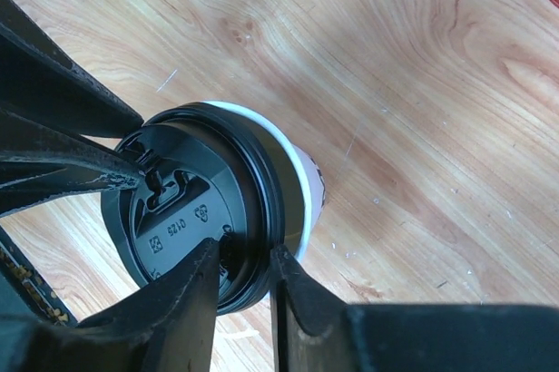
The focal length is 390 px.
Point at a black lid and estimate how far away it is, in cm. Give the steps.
Location: (208, 196)
Endpoints: (141, 185), (283, 231)
Size in pixels = √((283 − 141)² + (231 − 185)²) = 149 px
Actual size ≈ 6.3 cm
Distance = focal length × actual size / size in pixels = 390 × 6.3 / 149 = 16.5 cm
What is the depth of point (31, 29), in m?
0.11
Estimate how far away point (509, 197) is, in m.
0.22
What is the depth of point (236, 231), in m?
0.15
